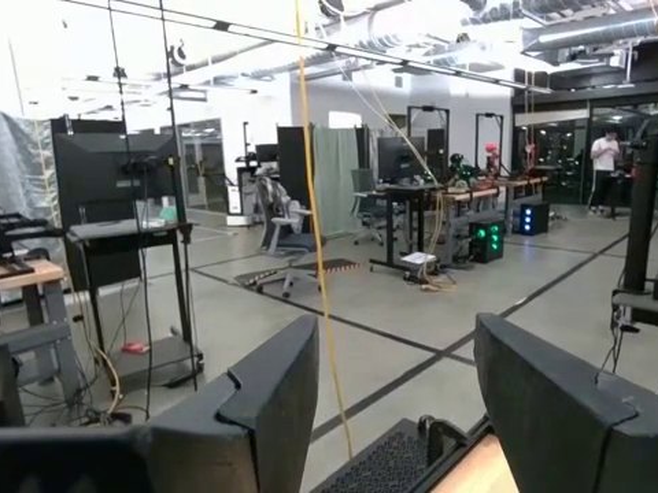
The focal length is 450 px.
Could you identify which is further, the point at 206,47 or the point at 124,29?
the point at 206,47

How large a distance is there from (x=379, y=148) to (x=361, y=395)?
3.075m

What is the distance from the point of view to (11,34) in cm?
414.3

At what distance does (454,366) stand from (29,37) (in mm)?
4779

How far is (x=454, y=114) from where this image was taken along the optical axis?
6451 millimetres

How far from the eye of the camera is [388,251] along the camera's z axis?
525.3 centimetres

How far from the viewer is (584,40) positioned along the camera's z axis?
5636 mm

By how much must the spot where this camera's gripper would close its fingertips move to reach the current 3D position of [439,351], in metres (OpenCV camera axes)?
(0.783, 0.737, 3.045)

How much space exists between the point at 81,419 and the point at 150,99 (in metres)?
4.029

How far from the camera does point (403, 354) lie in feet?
10.356

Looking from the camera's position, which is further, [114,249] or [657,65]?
[657,65]

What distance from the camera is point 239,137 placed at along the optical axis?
6.257 m

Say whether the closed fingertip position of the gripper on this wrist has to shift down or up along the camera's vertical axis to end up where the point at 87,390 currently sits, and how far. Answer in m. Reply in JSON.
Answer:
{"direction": "down", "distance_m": 0.834}

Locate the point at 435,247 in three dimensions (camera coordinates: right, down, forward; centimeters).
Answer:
(128.2, 1.0, 527.8)

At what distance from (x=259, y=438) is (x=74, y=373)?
2874 millimetres

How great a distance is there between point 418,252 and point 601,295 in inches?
77.64

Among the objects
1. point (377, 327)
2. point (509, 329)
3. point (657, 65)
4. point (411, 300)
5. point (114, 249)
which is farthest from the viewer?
point (657, 65)

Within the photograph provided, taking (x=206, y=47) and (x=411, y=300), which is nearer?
(x=411, y=300)

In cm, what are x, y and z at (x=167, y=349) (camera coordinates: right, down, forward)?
(-107.3, 69.3, 300.5)

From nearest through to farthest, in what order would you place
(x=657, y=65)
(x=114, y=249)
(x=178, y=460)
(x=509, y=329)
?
(x=178, y=460), (x=509, y=329), (x=114, y=249), (x=657, y=65)

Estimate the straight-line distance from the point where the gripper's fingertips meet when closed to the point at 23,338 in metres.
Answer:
2.733

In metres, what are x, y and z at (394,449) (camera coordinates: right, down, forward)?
(0.177, 0.551, 1.182)

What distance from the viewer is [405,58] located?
5978 millimetres

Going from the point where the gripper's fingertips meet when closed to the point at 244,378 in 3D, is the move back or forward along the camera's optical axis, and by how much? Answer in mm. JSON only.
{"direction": "back", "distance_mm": 36}

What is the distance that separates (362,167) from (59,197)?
449.1cm

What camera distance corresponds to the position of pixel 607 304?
3867mm

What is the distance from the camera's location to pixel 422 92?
6376 millimetres
